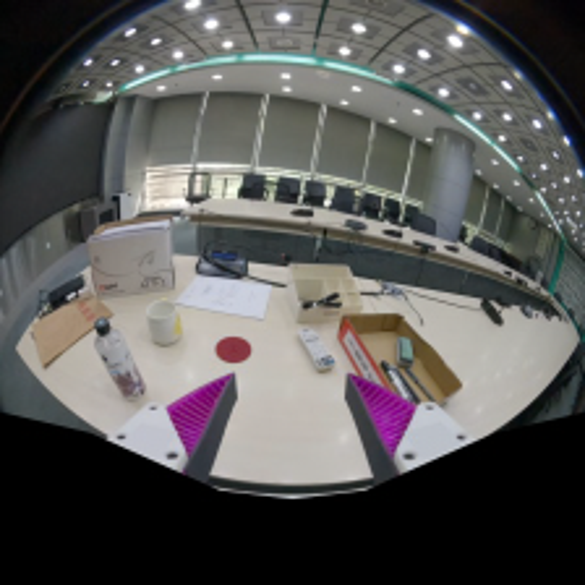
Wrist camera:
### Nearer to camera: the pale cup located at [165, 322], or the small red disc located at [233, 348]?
the pale cup

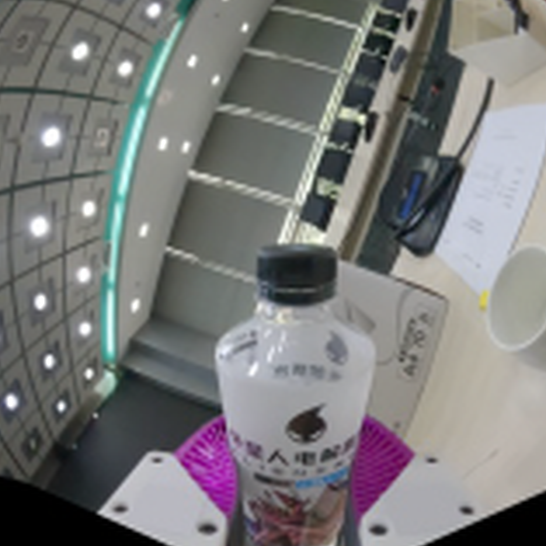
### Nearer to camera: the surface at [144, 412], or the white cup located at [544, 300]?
the white cup located at [544, 300]

